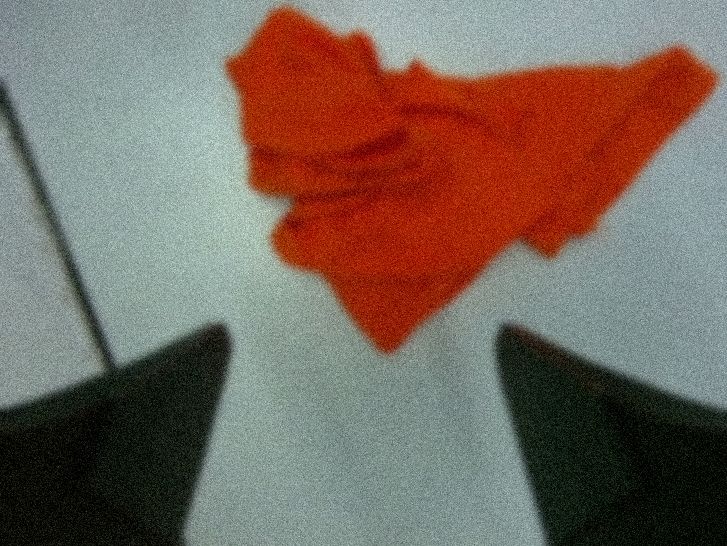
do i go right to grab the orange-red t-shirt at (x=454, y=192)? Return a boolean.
true
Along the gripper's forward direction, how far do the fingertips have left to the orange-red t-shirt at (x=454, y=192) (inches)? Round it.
6
